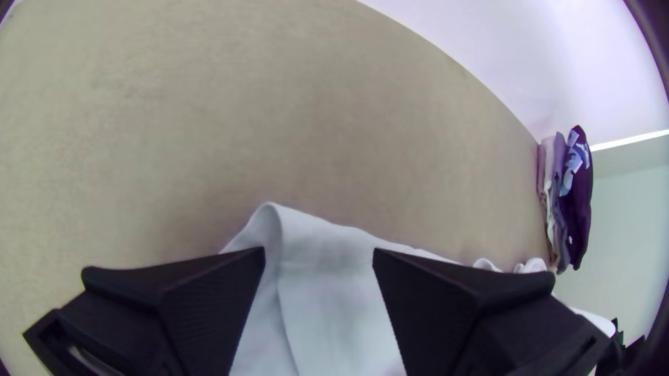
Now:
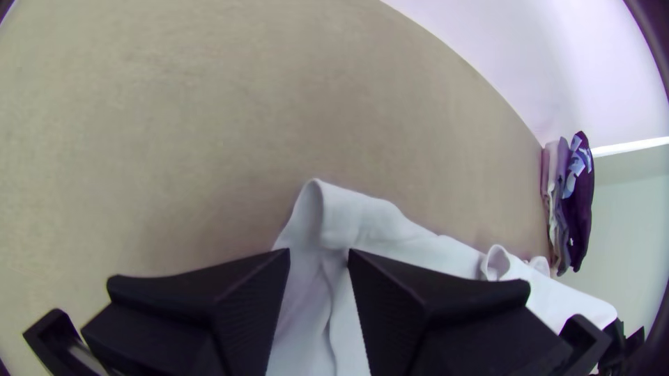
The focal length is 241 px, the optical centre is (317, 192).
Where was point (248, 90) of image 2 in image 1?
[205, 109]
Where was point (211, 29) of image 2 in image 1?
[172, 48]
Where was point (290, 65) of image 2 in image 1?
[249, 78]
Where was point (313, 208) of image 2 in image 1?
[269, 233]
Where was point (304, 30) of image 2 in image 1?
[267, 39]
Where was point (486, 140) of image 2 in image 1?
[474, 142]
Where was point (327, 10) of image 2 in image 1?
[294, 16]
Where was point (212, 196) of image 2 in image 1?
[172, 218]
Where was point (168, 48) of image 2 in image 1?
[130, 71]
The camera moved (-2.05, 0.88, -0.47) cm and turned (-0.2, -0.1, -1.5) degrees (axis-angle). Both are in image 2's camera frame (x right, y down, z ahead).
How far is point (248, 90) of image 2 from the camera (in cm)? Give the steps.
Same point in image 1: (205, 109)
Lens distortion: too large to triangulate
Estimated depth ≈ 11.6 cm
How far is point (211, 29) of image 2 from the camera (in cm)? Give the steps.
Same point in image 1: (172, 48)
Lens distortion: too large to triangulate
Estimated depth ≈ 10.8 cm
